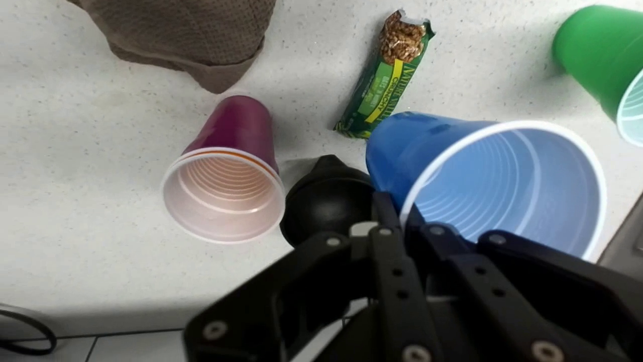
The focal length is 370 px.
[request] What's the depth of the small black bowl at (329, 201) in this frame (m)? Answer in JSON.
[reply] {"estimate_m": 0.416}
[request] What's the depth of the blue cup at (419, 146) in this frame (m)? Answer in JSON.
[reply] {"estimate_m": 0.160}
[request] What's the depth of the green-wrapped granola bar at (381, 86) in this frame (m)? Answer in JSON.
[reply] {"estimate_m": 0.336}
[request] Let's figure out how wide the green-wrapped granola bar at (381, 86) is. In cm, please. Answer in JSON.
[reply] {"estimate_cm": 4.2}
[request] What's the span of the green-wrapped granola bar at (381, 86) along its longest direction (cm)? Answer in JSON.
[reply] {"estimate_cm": 12.0}
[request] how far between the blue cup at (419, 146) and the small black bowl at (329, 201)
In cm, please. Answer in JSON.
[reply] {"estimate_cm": 26.1}
